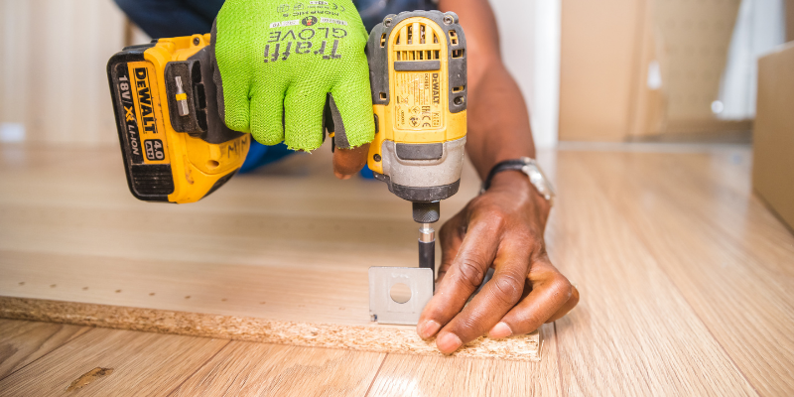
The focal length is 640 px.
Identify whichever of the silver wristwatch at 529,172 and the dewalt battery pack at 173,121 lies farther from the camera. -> the silver wristwatch
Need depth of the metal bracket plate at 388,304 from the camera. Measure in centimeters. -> ~41.0 cm
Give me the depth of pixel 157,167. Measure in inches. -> ~16.9 in
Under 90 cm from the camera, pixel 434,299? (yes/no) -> yes
